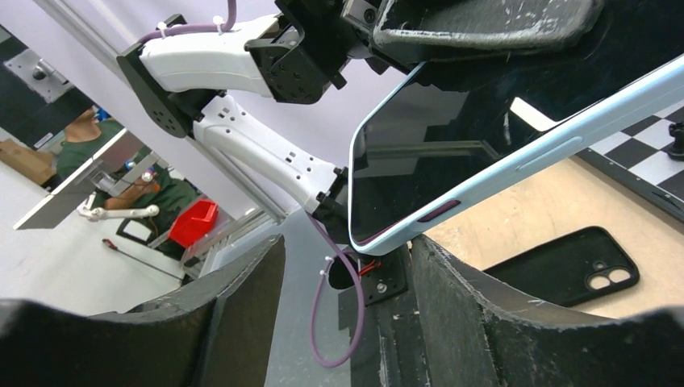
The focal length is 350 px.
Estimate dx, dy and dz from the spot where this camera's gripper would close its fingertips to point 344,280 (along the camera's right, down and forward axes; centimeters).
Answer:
(-0.5, 10.5, 41.5)

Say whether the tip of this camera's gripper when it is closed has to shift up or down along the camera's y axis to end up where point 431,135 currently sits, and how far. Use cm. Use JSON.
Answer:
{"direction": "up", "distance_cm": 5.0}

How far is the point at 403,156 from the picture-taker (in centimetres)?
14.3

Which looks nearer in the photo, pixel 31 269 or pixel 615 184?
pixel 615 184

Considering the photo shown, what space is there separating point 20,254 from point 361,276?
256.9cm

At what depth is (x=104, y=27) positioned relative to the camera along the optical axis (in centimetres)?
69.8

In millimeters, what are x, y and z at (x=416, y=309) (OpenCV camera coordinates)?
(87, 142, 448)

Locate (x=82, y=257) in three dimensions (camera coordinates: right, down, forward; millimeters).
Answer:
(-1842, 410, 2398)

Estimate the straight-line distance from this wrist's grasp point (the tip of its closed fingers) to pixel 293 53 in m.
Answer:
0.183

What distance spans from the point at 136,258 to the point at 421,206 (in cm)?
312.7

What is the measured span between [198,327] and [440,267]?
0.217 ft

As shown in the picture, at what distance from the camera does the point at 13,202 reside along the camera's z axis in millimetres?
2236

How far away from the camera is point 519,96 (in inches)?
3.99

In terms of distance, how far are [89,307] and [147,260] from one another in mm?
566

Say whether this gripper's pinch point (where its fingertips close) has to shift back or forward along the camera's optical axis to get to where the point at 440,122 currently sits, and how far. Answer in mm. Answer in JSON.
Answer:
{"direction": "back", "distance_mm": 19}

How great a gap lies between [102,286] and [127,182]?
181.7 cm

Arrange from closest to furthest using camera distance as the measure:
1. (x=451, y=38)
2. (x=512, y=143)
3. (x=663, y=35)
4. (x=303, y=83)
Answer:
(x=663, y=35), (x=512, y=143), (x=451, y=38), (x=303, y=83)

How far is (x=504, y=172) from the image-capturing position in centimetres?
10.0

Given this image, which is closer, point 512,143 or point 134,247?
point 512,143

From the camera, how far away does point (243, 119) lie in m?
0.465

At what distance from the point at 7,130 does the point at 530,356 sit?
122.9 centimetres

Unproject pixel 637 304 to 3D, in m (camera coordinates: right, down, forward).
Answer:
(0.259, 0.095, 0.309)

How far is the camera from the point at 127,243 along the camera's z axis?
2.723m

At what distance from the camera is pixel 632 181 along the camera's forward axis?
14.41 inches

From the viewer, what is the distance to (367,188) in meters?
0.162

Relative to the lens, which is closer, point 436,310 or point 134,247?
point 436,310

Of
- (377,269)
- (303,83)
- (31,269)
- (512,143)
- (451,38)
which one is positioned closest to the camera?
(512,143)
